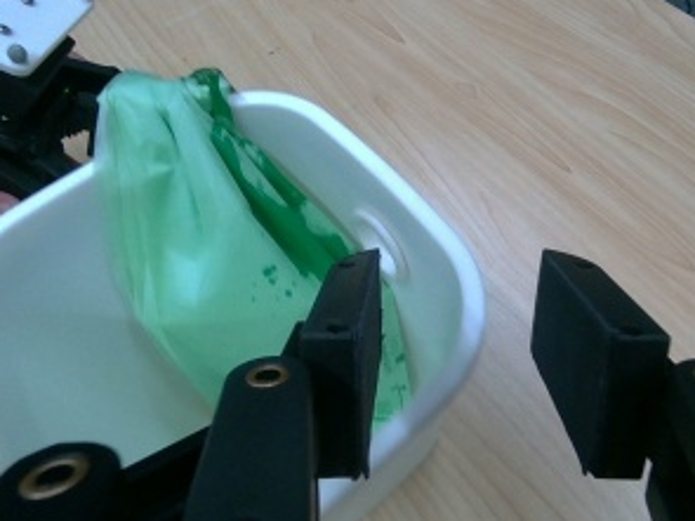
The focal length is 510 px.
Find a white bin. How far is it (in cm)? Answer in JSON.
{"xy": [50, 371], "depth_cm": 16.1}
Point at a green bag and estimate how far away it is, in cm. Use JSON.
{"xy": [227, 246], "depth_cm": 16.7}
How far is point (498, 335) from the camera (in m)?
0.289
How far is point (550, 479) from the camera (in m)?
0.252
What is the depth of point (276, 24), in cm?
42.9
